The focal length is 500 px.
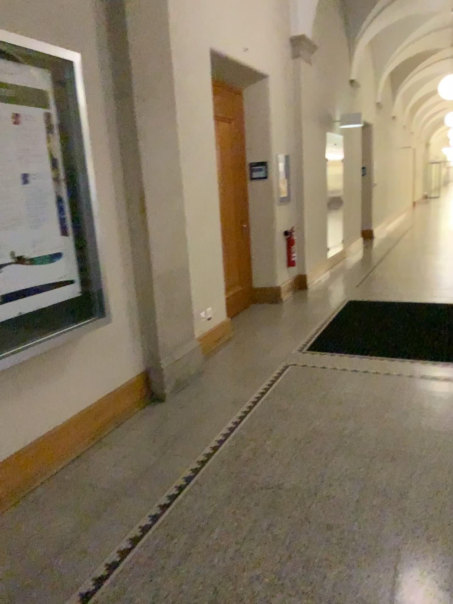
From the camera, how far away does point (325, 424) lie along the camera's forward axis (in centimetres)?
308

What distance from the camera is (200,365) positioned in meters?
4.25

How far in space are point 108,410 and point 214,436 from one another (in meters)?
0.72

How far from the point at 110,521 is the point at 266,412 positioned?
1314 mm

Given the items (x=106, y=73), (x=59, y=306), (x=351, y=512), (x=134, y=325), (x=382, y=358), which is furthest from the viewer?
(x=382, y=358)

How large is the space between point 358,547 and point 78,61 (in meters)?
2.68

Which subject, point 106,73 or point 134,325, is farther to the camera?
point 134,325

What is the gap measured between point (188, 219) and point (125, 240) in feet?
3.07

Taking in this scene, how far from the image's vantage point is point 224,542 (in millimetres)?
2098

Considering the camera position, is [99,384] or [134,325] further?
[134,325]

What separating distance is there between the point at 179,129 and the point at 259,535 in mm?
3005

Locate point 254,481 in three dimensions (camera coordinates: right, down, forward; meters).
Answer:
(0.15, 0.94, 2.51)

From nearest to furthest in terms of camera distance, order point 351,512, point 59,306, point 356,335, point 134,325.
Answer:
point 351,512
point 59,306
point 134,325
point 356,335

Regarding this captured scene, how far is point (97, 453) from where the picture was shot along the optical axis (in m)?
2.90

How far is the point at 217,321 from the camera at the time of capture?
464cm

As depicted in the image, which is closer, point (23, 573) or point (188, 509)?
point (23, 573)

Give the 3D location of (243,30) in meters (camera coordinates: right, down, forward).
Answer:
(0.17, -2.61, 4.93)

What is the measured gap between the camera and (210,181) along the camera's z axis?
4.38 m

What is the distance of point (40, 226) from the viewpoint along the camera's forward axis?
2.54 meters

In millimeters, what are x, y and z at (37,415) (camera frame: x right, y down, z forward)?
(-1001, 639, 2660)

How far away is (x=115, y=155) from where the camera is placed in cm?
322

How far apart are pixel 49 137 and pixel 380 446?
7.99ft

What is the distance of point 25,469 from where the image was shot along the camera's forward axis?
2566mm
